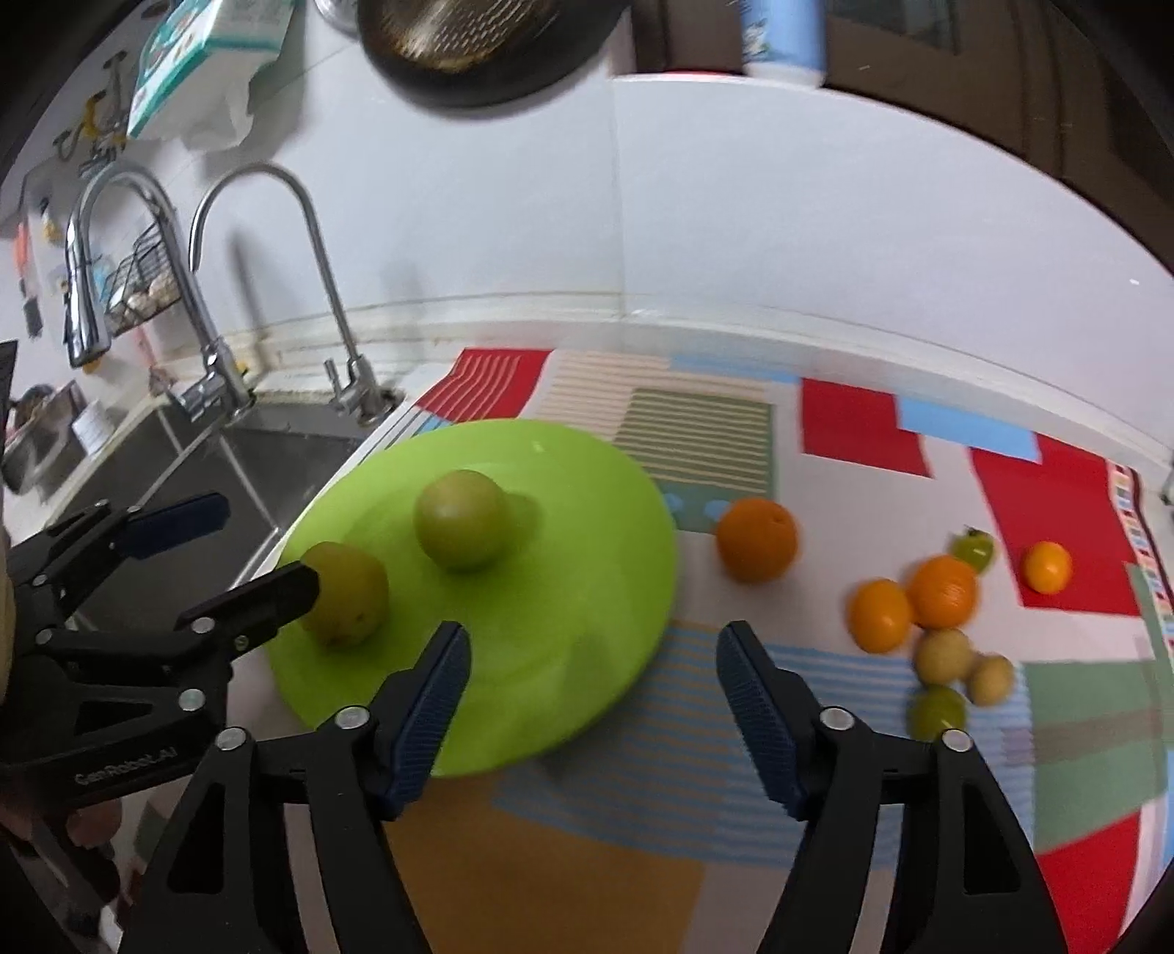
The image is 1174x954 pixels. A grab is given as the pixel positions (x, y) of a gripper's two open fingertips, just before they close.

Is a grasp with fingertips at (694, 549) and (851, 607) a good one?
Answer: No

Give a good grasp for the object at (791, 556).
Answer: [[680, 519], [833, 569]]

